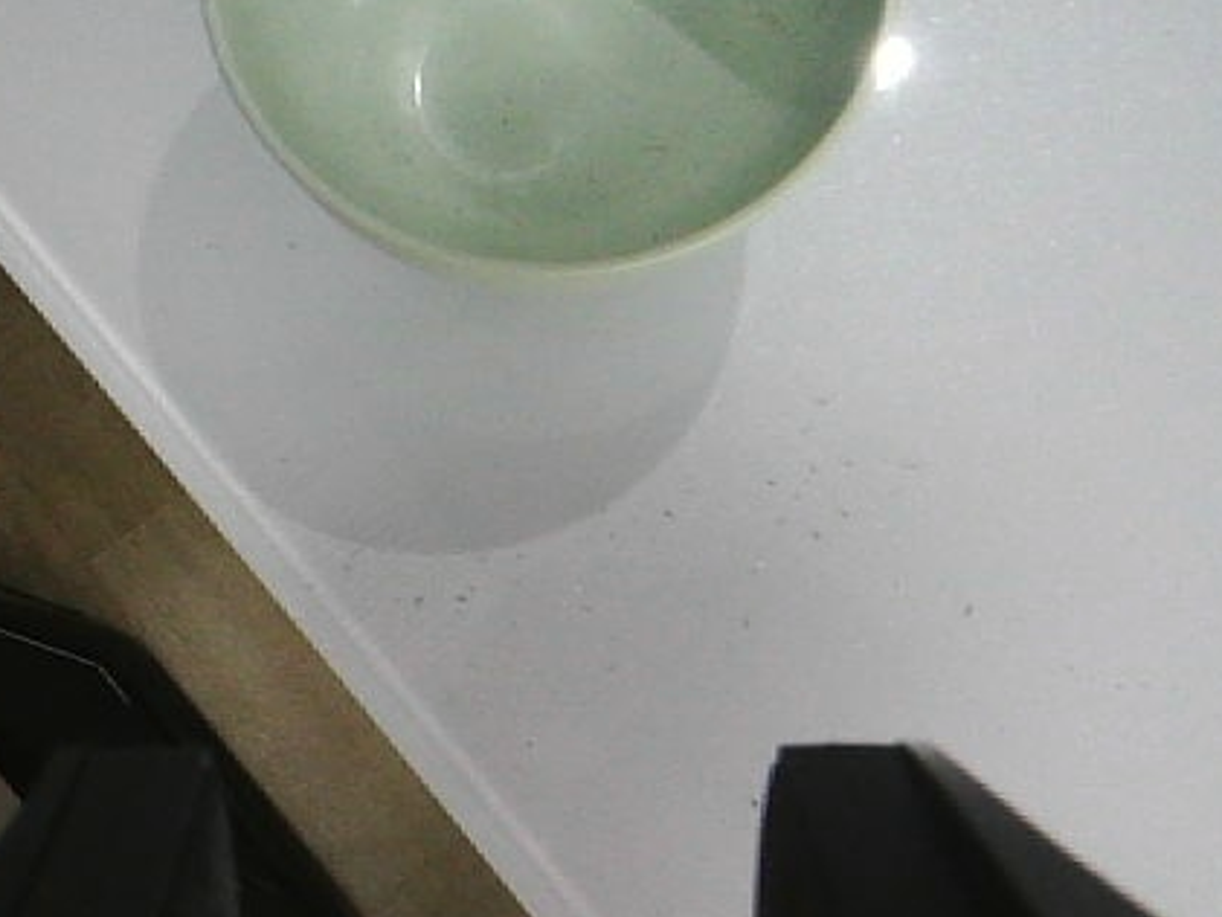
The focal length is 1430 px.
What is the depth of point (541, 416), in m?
0.317
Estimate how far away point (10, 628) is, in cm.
103.8
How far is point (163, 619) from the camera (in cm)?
115.8
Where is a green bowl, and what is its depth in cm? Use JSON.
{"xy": [538, 39], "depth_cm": 33.2}
